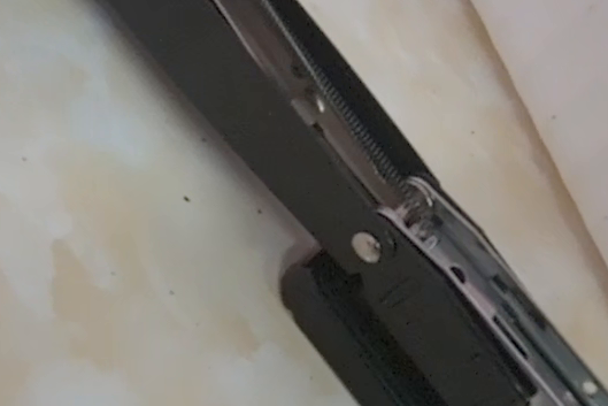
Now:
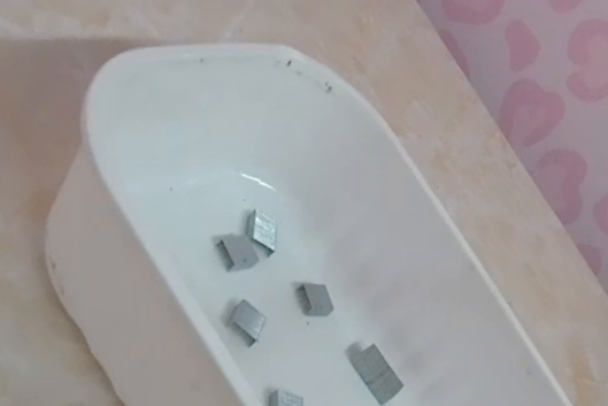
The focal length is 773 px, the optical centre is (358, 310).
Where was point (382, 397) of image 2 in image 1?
out of view
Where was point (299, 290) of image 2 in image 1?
out of view
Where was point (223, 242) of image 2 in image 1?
out of view
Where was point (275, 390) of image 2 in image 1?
out of view
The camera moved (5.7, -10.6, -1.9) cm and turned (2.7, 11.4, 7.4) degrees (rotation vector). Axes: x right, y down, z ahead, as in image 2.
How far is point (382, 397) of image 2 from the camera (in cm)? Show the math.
Match in image 1: out of view, so can't triangulate
Depth ≈ 35.5 cm
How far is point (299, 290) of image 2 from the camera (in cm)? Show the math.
Match in image 1: out of view, so can't triangulate
Depth ≈ 35.3 cm
